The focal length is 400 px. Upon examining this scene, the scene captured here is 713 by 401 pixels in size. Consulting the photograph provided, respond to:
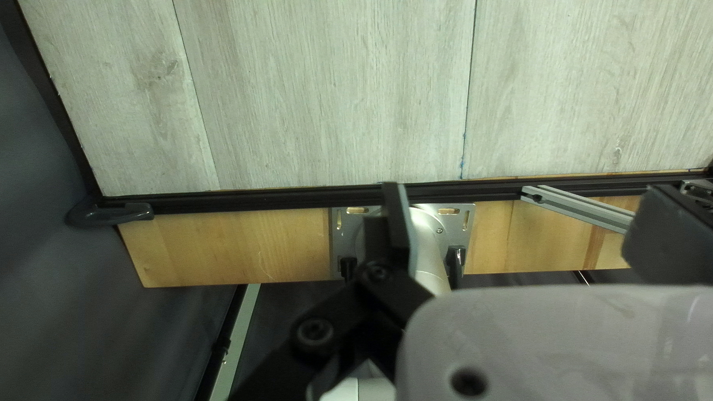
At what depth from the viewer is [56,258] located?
0.471 meters

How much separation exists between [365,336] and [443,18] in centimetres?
38.9

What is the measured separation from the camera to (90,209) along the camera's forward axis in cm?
50.4

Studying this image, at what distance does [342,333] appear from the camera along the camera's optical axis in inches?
3.80

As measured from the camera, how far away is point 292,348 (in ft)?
0.311

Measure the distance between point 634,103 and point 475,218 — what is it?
0.722ft

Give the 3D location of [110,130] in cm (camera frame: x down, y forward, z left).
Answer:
(-8.3, 47.7, 29.0)

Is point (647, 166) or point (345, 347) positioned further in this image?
point (647, 166)

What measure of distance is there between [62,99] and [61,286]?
0.714ft

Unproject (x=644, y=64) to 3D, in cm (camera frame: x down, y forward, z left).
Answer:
(-14.7, 43.0, -31.3)

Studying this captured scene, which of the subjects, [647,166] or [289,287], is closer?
[647,166]

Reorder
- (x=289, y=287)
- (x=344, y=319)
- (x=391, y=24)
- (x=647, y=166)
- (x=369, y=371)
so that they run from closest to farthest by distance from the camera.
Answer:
(x=344, y=319), (x=369, y=371), (x=391, y=24), (x=647, y=166), (x=289, y=287)

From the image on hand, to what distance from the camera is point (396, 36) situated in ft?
1.379

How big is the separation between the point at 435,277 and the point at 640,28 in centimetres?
33.4

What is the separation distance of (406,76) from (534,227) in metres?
0.270

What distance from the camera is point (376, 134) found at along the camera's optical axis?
1.556 ft

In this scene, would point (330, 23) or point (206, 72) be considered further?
point (206, 72)

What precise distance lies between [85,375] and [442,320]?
1.825 feet

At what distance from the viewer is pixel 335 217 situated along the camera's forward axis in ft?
1.735

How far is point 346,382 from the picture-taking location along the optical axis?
0.318m

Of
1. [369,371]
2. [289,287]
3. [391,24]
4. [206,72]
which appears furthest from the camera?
[289,287]

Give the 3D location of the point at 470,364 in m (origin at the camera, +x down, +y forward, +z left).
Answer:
(0.028, 0.069, -0.020)

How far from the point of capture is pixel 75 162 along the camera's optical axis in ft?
1.682
